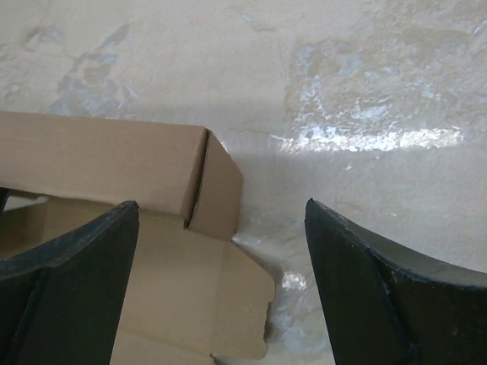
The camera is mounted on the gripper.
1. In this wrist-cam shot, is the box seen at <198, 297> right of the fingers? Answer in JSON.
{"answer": false}
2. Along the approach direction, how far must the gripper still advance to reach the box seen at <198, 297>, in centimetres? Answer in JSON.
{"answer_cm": 0.5}
